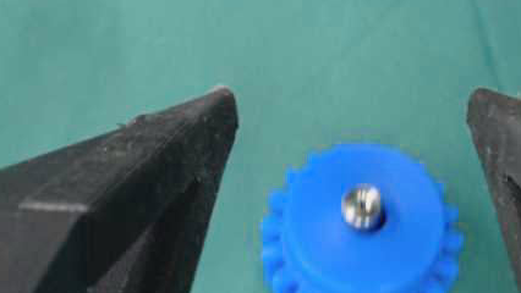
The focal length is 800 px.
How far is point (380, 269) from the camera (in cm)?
23.4
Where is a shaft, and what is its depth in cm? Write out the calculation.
Location: (361, 206)
Endpoints: (357, 185), (366, 232)
Apparent size = sqrt((366 - 357)**2 + (232 - 185)**2) = 48 px
Real size ~ 1.4 cm
Distance = focal length * real size / apparent size = 800 * 1.4 / 48 = 23.3 cm
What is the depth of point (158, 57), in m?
0.32
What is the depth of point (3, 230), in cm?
7.9
